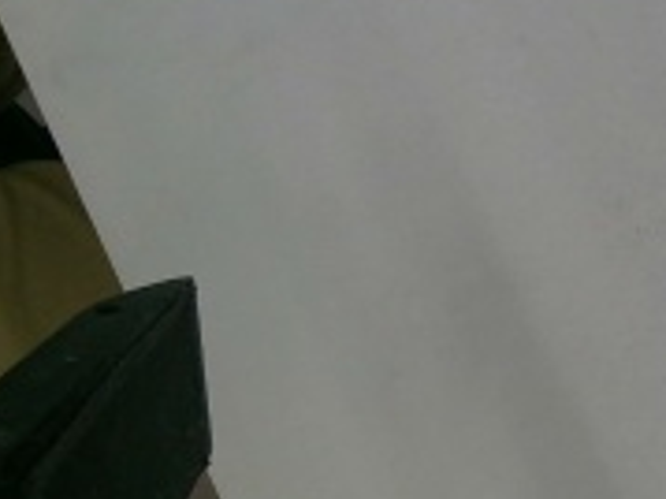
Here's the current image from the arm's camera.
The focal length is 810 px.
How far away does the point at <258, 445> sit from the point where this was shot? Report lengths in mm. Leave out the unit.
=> 239
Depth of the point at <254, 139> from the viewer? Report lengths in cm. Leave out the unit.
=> 24.8
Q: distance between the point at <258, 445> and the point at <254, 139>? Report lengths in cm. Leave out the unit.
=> 8.9
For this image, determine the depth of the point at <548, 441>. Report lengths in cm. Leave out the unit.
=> 22.2
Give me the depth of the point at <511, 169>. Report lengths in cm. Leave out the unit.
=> 23.1
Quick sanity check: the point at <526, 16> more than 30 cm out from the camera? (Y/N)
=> N
